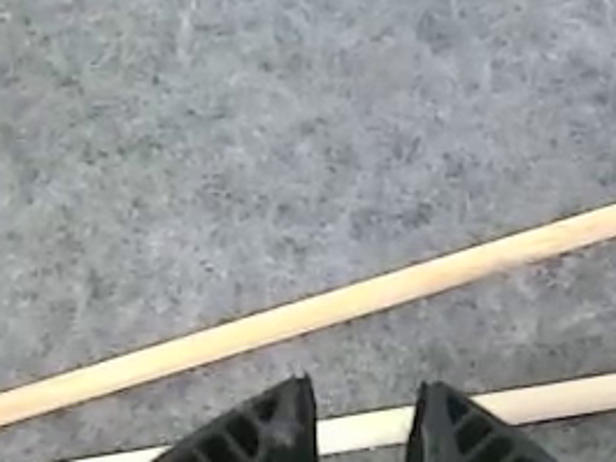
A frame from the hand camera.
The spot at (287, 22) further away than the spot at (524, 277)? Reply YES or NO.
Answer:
YES
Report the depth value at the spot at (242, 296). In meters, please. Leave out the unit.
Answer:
0.188
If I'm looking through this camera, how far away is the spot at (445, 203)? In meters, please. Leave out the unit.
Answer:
0.188
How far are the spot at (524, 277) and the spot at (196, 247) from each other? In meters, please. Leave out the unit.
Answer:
0.060
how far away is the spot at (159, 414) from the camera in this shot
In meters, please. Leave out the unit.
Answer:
0.181
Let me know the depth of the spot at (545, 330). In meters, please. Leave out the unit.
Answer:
0.175
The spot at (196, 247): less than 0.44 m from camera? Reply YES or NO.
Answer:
YES
